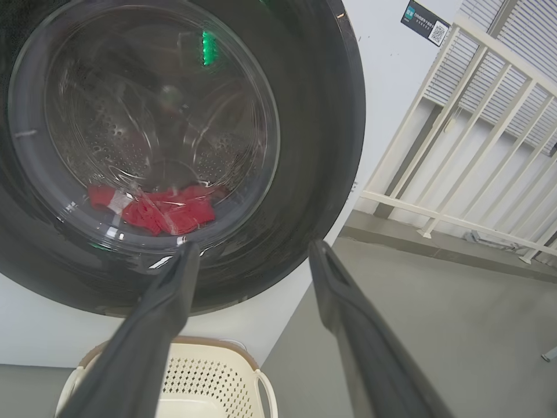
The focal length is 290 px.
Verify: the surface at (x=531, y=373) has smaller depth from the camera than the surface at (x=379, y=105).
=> no
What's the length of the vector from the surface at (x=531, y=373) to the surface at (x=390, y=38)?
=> roughly 1.173 m
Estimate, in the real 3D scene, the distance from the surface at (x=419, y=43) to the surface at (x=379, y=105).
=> roughly 0.078 m
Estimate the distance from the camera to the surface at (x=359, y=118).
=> roughly 0.301 m
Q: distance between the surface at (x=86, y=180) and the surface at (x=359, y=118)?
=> roughly 0.368 m
